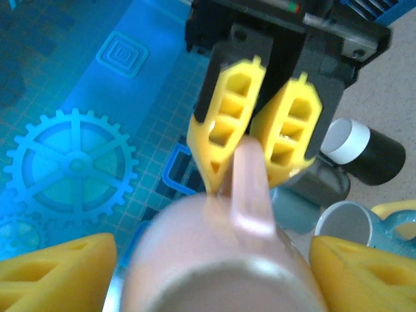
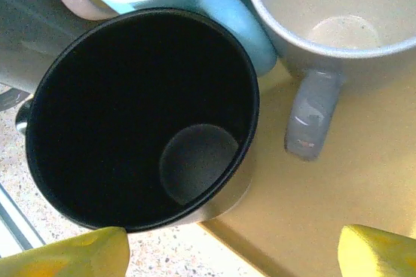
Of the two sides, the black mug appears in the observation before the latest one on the right.
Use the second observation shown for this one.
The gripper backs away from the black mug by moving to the right.
